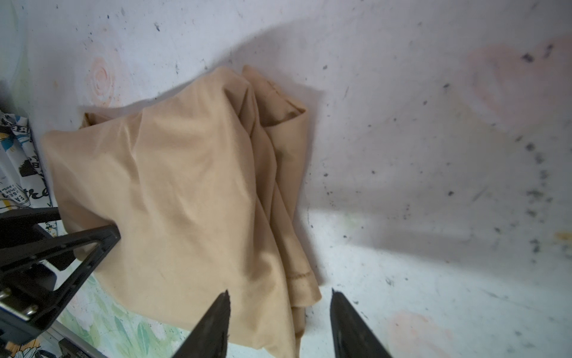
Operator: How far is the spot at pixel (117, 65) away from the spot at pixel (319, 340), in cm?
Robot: The direct distance between the spot at pixel (117, 65) and the spot at pixel (319, 340) works out to 26.1 centimeters.
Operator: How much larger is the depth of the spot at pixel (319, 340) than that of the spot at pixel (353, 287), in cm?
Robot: The extra depth of the spot at pixel (319, 340) over the spot at pixel (353, 287) is 2.0 centimeters.
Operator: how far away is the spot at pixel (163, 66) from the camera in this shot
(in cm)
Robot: From the lens, the spot at pixel (163, 66) is about 14.8 centimeters away.
